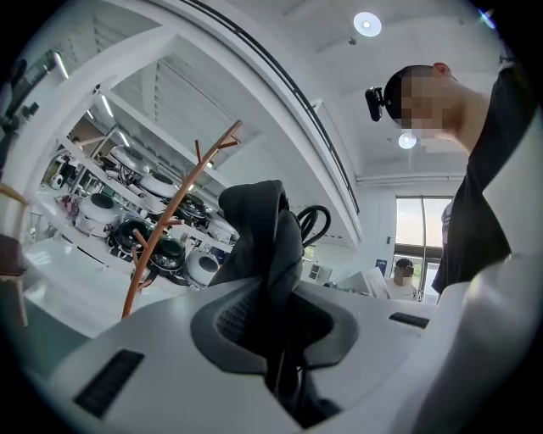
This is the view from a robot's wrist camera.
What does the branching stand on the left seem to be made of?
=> Wood
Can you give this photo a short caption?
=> Fisheye view of a bright white room
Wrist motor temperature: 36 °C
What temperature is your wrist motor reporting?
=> My wrist motor is reporting 36 °C.
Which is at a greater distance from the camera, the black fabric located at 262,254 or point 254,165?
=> point 254,165
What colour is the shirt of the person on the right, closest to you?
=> Black
